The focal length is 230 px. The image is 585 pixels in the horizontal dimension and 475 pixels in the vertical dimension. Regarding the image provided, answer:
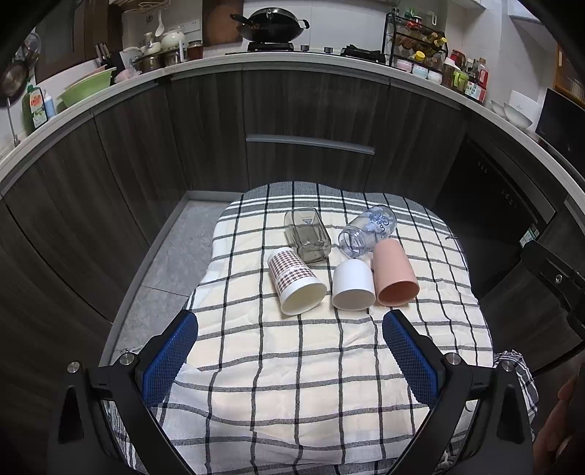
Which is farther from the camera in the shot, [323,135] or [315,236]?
[323,135]

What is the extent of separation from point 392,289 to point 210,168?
1.047 metres

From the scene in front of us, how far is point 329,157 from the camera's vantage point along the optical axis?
96.7cm

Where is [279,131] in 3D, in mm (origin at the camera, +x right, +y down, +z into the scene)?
(-45, -512, 898)

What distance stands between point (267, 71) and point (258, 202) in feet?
2.012

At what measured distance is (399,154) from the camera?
2.911ft

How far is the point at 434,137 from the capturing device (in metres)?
0.774

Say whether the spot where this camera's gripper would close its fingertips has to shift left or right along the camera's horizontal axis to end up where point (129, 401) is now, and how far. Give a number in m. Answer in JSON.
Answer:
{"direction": "left", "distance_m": 0.048}

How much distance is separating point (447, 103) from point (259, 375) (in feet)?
3.710

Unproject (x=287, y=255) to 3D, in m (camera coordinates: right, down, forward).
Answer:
(-0.004, 0.013, 0.352)

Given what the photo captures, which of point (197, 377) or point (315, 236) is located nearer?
point (197, 377)

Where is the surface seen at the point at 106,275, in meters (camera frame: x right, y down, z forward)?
(-0.677, 0.104, 0.622)

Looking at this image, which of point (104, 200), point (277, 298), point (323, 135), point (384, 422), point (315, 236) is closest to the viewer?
point (384, 422)

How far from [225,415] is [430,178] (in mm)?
1213

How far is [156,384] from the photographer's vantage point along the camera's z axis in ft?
0.199

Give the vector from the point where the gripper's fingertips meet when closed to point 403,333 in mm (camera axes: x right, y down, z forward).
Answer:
(50, 3, -47)

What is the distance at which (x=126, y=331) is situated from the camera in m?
0.721

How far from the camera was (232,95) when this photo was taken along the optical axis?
771mm

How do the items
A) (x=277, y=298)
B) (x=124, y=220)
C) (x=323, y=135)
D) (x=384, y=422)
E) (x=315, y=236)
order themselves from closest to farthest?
(x=384, y=422) < (x=277, y=298) < (x=315, y=236) < (x=124, y=220) < (x=323, y=135)

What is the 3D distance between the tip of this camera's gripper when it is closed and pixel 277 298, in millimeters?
236

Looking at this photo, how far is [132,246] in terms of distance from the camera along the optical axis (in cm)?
77.2

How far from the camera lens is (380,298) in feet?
1.137

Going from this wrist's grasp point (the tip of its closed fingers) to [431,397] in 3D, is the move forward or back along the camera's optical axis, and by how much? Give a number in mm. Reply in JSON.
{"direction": "back", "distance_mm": 77}

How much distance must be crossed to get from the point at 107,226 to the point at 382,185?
1224mm

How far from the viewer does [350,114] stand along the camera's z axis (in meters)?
0.793

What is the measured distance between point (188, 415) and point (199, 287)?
0.218 metres
